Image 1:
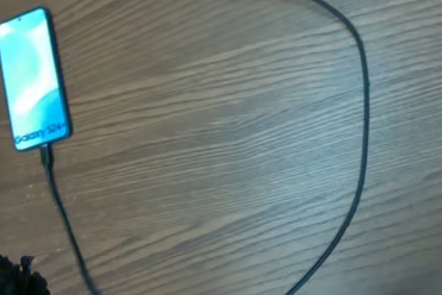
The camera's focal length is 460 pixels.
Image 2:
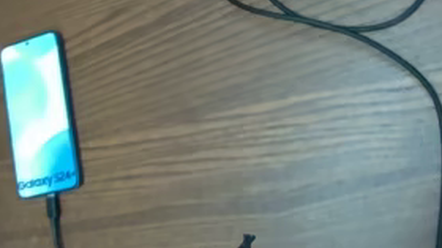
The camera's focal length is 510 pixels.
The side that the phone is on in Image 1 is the left.
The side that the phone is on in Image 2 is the left.
